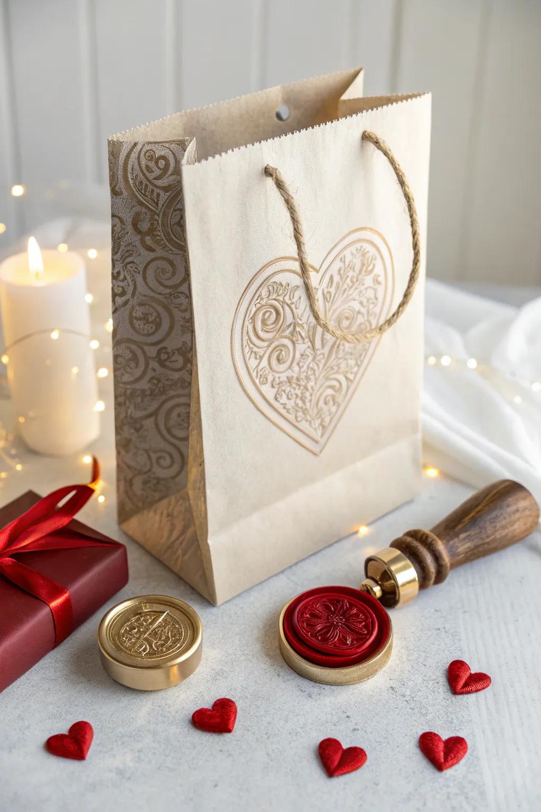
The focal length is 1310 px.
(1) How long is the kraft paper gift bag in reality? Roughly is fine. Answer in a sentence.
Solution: The longest measurement of the kraft paper gift bag is around 0.20 meters.
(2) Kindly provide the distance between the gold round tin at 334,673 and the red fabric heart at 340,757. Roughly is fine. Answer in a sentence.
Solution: The actual distance between the gold round tin at 334,673 and the red fabric heart at 340,757 is close to 0.03 meters.
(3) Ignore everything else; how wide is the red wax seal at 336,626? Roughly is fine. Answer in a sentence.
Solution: The red wax seal at 336,626 is roughly 0.04 meters across.
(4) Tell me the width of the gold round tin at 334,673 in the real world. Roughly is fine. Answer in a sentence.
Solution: In reality, the gold round tin at 334,673 is 0.04 meters wide.
